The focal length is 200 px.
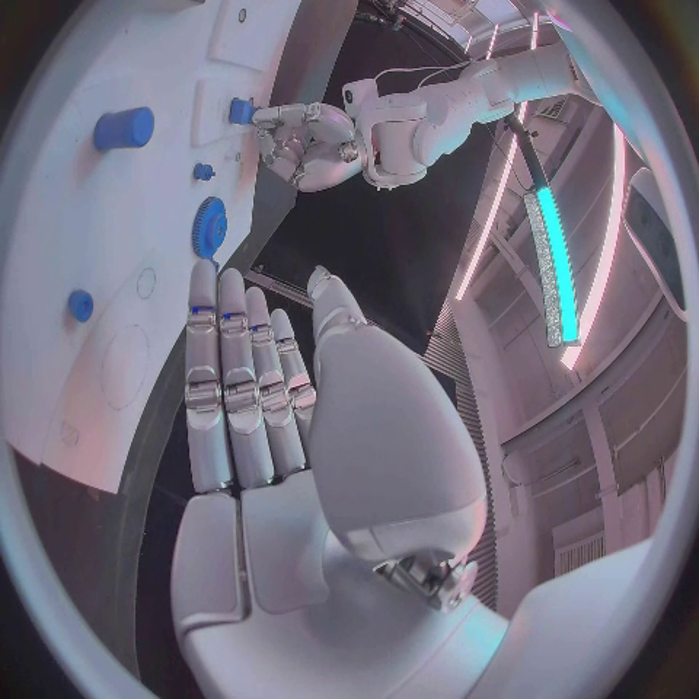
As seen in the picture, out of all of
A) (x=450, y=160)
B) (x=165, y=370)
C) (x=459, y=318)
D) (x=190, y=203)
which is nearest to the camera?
(x=190, y=203)

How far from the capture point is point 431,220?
1.064 meters

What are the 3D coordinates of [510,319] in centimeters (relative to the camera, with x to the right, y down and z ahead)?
(237.8, -33.8, 217.8)

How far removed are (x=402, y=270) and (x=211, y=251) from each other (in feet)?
3.778

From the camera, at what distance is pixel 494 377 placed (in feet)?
5.774

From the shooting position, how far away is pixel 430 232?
1.093 meters

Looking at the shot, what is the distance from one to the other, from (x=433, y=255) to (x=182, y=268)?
1.312 m

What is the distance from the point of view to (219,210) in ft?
0.628

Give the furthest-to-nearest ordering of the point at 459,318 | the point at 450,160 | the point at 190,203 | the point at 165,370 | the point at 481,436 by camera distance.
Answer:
1. the point at 459,318
2. the point at 481,436
3. the point at 450,160
4. the point at 165,370
5. the point at 190,203

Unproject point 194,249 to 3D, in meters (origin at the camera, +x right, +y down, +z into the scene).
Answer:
(-0.176, -0.095, 0.184)

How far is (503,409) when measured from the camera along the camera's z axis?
155.9 centimetres

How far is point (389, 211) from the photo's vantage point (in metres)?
1.032

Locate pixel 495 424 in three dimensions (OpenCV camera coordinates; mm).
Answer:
(1380, 541, 1407)

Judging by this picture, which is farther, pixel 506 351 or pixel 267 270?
pixel 506 351

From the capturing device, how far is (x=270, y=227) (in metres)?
0.506

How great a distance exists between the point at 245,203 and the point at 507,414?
2375 millimetres

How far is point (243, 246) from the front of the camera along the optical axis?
362 millimetres

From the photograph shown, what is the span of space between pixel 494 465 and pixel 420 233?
4.890ft

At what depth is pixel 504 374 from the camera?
1908 mm

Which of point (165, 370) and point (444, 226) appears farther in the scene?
point (444, 226)

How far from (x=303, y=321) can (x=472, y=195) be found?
1303 millimetres

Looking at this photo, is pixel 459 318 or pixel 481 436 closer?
pixel 481 436

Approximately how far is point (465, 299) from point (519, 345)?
36.53 inches
